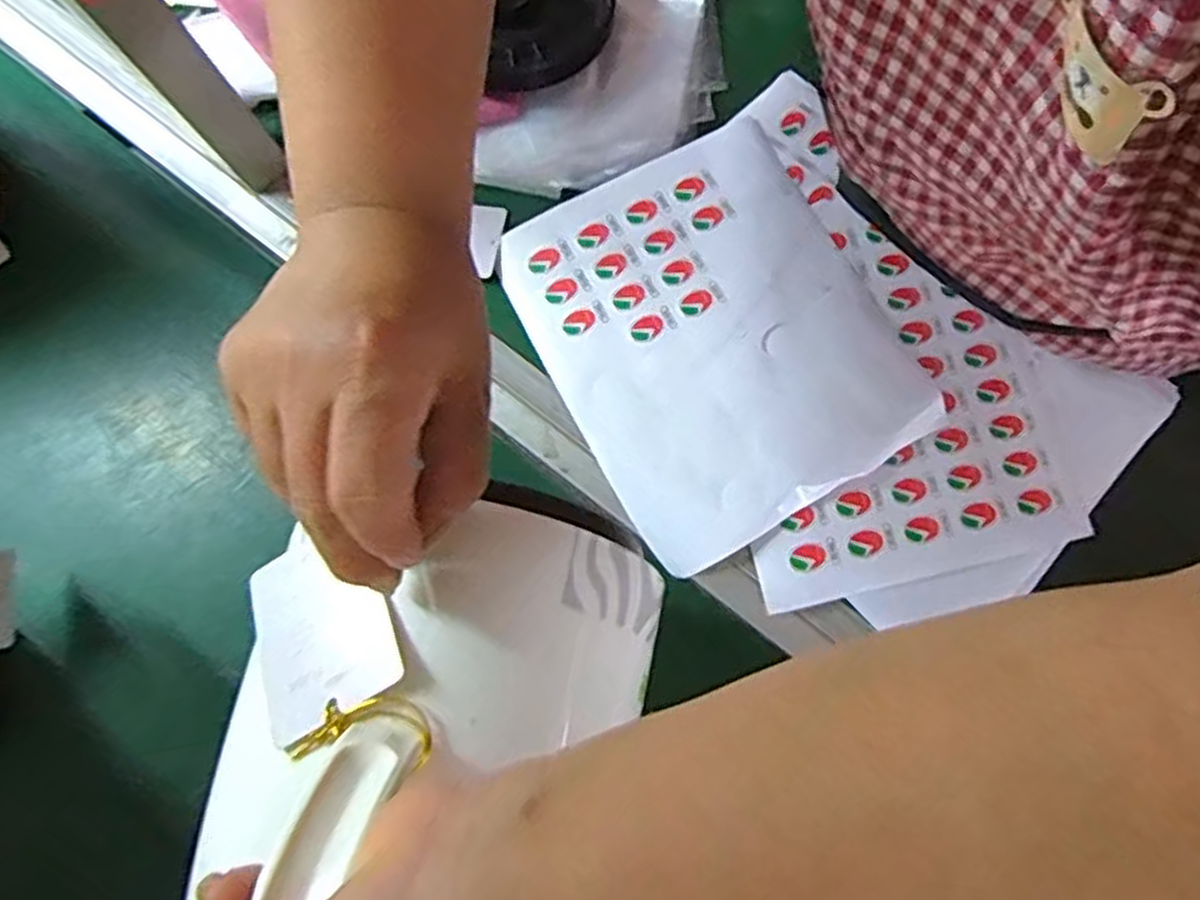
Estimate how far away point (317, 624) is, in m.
0.281
